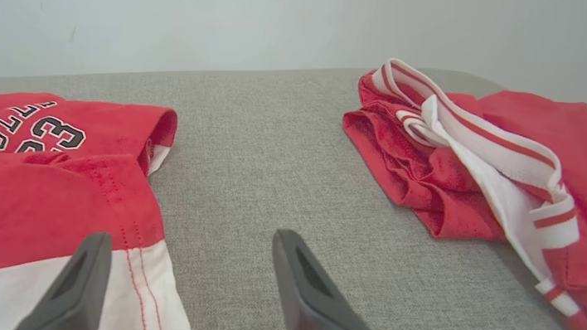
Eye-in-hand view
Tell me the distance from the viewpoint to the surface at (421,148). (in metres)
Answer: 0.259
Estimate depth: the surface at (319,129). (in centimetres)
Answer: 30.0
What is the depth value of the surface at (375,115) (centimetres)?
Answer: 28.5
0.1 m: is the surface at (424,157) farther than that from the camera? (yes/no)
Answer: Yes.
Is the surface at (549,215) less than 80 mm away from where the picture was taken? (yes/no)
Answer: No.
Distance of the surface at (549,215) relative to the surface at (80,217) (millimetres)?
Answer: 191
